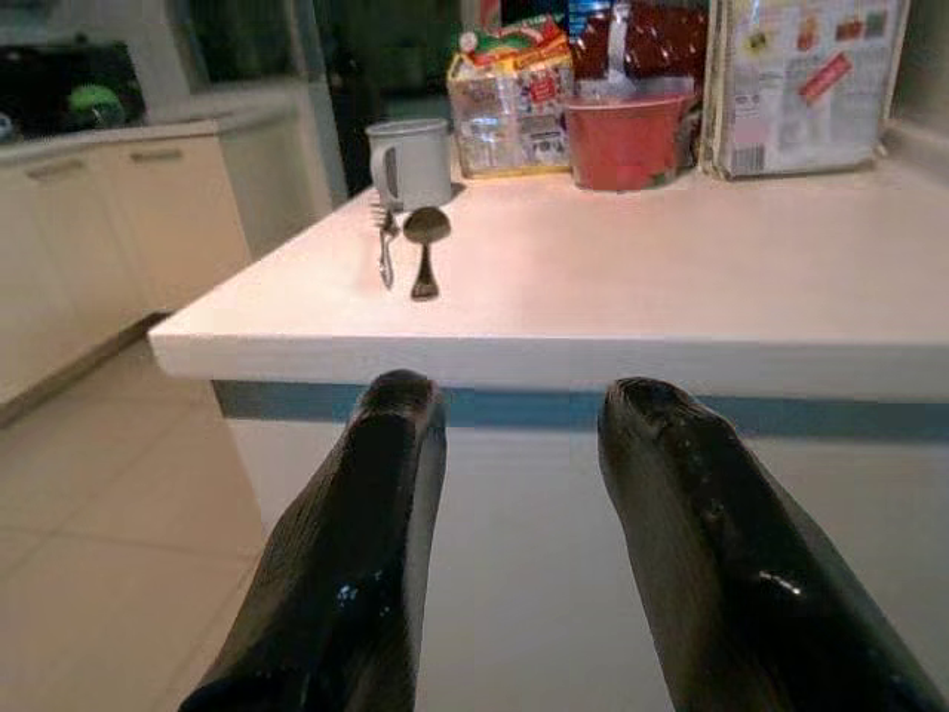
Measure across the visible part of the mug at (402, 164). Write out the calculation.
Real span ≈ 7.6 cm
Opposite edges: (370, 167), (447, 162)
Span in the image = √((447 - 370)² + (167 - 162)²) = 77 px
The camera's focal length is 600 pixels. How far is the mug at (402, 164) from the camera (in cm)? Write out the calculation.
Depth = focal length · real span / span in the image = 600 · 7.6 / 77 = 59.2 cm
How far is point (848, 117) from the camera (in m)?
0.535
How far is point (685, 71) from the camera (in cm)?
61.2
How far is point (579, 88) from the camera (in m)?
0.664
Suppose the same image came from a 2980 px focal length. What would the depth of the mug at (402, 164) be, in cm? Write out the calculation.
Depth = focal length · real span / span in the image = 2980 · 7.6 / 77 = 294.1 cm
